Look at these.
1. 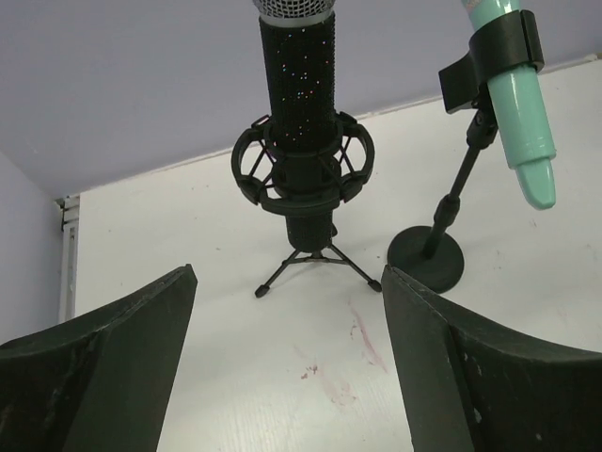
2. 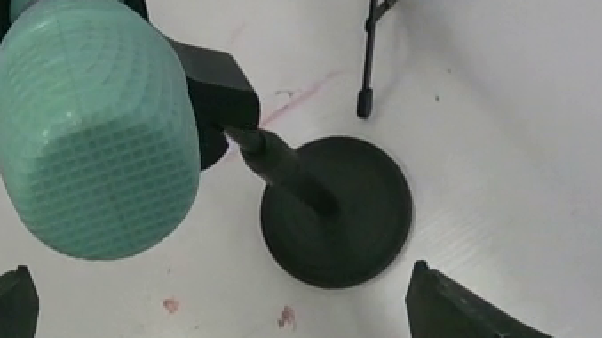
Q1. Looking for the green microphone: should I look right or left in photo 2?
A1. left

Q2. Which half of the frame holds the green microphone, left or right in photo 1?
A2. right

